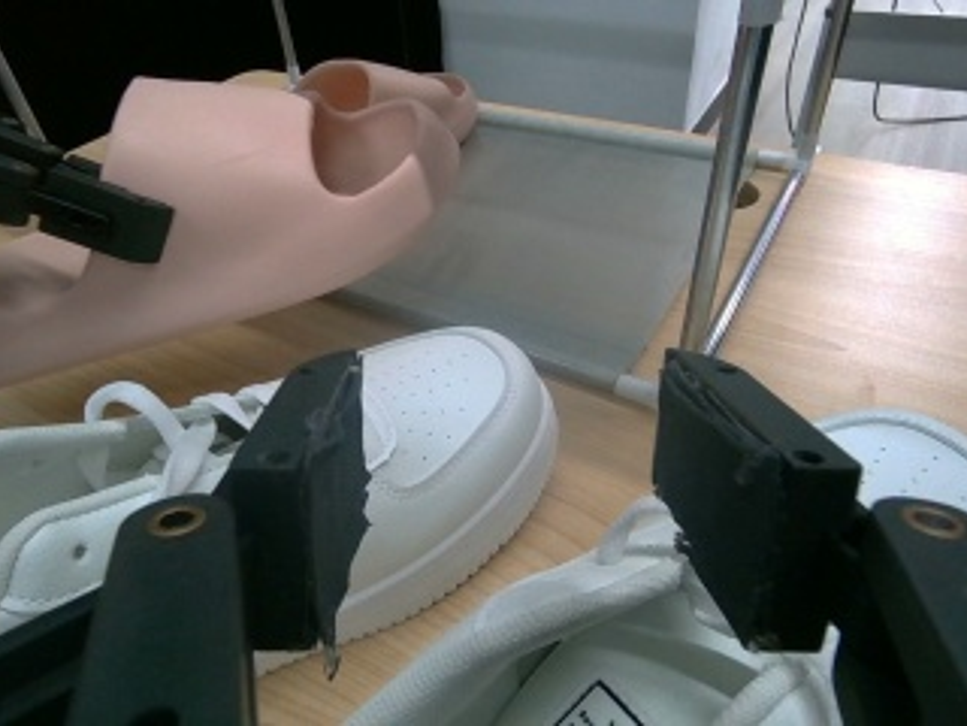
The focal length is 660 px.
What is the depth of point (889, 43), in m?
1.435
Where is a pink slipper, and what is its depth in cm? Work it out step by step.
Position in the image: (355, 83)
Edges: (308, 70), (475, 112)
Size in the image = √((475 - 308)² + (112 - 70)²) = 172 px
Real size ≈ 13.1 cm
Depth = focal length · real size / size in the image = 660 · 13.1 / 172 = 50.3 cm
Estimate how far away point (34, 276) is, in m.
0.277
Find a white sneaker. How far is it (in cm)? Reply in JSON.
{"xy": [436, 437], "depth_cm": 22.7}
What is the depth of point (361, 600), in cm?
21.9
